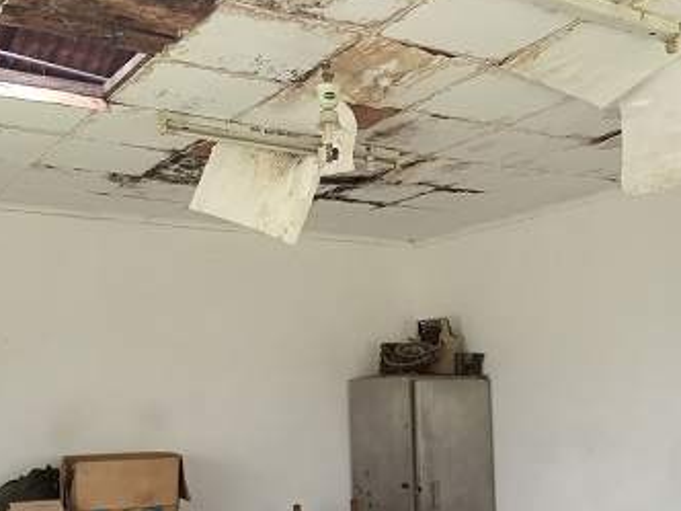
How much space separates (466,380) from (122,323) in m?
2.32

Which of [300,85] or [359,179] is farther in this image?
[359,179]

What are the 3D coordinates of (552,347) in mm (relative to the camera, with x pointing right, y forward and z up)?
(1374, 5727, -597)

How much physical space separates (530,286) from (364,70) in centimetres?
304

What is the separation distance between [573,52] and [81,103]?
6.28ft

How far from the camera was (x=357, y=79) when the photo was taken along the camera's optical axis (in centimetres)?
334

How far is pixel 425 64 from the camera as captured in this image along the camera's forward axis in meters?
3.23

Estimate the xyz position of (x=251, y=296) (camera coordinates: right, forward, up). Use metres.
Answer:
(-0.61, 6.20, -0.28)

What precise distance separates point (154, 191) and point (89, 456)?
1584mm

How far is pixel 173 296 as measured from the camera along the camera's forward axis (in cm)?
591

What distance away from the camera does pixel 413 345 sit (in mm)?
6367

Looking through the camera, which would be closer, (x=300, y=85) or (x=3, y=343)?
(x=300, y=85)

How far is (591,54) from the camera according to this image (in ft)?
9.94

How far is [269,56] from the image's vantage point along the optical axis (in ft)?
10.2

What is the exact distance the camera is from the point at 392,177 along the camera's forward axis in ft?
16.2

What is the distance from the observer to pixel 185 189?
5167 mm

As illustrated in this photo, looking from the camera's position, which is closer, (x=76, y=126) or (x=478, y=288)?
(x=76, y=126)

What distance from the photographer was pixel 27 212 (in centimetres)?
549

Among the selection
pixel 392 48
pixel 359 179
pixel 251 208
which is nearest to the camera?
pixel 392 48

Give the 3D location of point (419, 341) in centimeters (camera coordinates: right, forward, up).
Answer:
(58, 652, -63)

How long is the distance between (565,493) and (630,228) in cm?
171

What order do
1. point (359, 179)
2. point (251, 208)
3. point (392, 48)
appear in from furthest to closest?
point (359, 179) → point (251, 208) → point (392, 48)

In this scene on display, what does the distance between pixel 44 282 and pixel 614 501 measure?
3.66m
